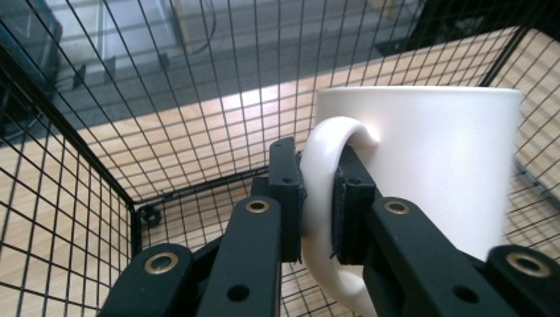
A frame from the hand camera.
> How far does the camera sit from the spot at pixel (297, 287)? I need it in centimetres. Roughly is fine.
Its depth is about 19 centimetres.
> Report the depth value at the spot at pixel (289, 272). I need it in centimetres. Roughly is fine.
Maybe 20 centimetres.
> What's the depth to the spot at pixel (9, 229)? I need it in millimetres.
It's roughly 224 millimetres from the lens.
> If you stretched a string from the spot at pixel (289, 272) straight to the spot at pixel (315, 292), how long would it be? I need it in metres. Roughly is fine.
It's about 0.02 metres.
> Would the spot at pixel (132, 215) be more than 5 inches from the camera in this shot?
Yes.
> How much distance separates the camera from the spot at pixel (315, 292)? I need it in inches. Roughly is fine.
Maybe 8 inches.
